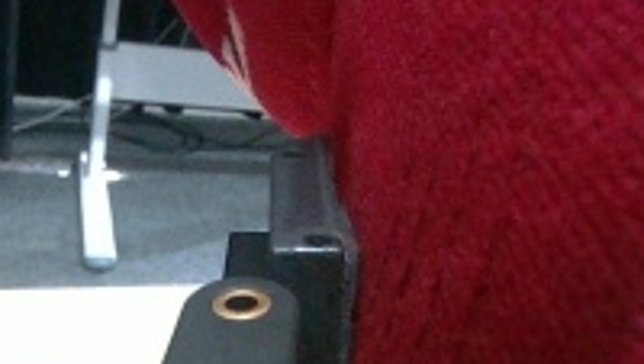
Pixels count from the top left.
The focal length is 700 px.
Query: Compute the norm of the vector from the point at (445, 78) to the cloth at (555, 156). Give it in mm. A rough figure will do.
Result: 15 mm
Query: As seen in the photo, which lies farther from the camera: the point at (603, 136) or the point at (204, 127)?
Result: The point at (204, 127)
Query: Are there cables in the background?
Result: Yes, there are.
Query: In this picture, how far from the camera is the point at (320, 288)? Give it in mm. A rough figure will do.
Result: 86 mm
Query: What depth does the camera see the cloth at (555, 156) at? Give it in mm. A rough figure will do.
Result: 56 mm
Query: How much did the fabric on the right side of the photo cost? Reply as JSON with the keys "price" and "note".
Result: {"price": null, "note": "The photo doesn't show what the fabric cost, so I can't tell."}
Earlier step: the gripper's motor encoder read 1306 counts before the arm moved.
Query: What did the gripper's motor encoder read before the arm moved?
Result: It read 1306 counts.
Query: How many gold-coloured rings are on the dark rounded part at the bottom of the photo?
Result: There is one gold-coloured ring.
